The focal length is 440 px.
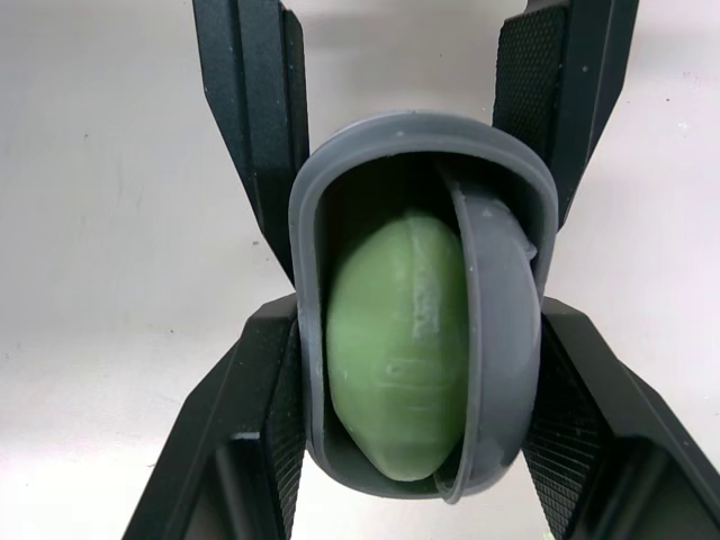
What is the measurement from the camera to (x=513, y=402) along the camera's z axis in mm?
60

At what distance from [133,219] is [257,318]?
9.3cm

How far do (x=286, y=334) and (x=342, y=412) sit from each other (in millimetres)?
14

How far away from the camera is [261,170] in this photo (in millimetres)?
72

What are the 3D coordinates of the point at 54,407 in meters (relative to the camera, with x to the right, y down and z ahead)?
(-0.105, 0.047, 0.149)

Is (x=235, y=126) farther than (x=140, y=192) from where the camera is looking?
No

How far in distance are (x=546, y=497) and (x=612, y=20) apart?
78 millimetres

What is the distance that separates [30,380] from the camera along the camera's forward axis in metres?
0.149

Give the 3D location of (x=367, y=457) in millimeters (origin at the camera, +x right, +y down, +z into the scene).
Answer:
(1, 29, 68)

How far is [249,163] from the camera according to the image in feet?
0.239

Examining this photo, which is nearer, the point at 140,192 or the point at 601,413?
the point at 601,413

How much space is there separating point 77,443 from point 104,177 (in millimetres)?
91

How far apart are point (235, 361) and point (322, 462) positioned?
23mm

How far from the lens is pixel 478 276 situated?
0.057 m

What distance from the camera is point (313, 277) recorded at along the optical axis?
6.6cm

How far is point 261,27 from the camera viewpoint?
2.70 inches

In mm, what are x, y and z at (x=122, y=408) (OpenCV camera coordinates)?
(-81, 46, 146)

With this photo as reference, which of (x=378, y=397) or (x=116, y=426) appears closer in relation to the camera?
(x=378, y=397)

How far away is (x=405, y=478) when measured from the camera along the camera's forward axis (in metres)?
0.067

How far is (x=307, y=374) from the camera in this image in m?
0.069

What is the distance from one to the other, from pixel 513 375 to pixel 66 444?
0.158 metres
